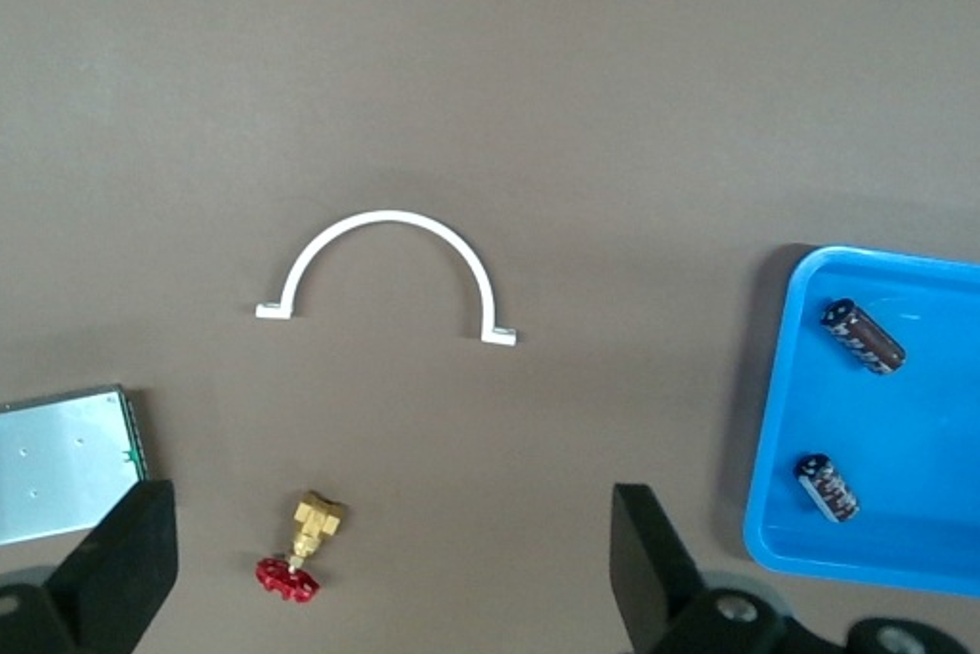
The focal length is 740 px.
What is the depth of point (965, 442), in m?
0.608
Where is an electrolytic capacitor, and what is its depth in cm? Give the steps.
Pixel: (847, 322)
Edges: (830, 304), (895, 369)
Size in pixels = √((895 − 830)² + (369 − 304)²) = 92 px
Real size ≈ 7.0 cm
Distance from the camera = focal length × real size ÷ size in pixels = 740 × 7.0 ÷ 92 = 56.3 cm
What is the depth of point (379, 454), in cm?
59.4
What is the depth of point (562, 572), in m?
0.608
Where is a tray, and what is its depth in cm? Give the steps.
Pixel: (916, 435)
Edges: (891, 584), (932, 259)
Size in pixels = √((932 − 891)² + (584 − 259)²) = 328 px
Real size ≈ 25.8 cm
Distance from the camera = focal length × real size ÷ size in pixels = 740 × 25.8 ÷ 328 = 58.2 cm
